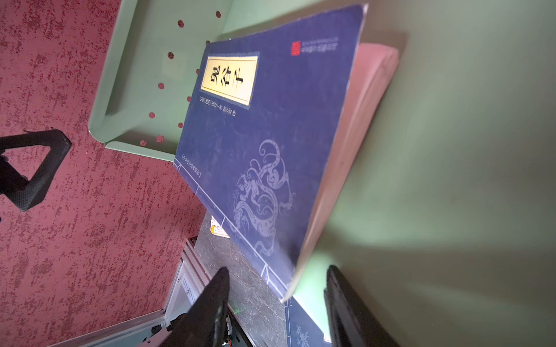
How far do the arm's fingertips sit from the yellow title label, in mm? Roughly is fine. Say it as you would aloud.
one hundred forty-six millimetres
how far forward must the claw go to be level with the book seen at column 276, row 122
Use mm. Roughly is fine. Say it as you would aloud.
fifty-two millimetres
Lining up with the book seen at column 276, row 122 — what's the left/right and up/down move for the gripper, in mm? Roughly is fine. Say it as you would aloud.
right by zero millimetres, up by sixty millimetres
